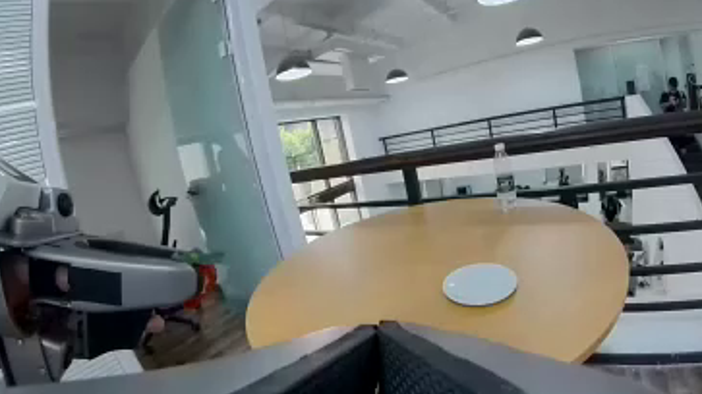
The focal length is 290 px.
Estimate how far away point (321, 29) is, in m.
4.67
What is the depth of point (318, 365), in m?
0.07
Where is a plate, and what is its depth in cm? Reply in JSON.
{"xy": [480, 286], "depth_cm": 55.6}
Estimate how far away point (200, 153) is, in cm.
170.1
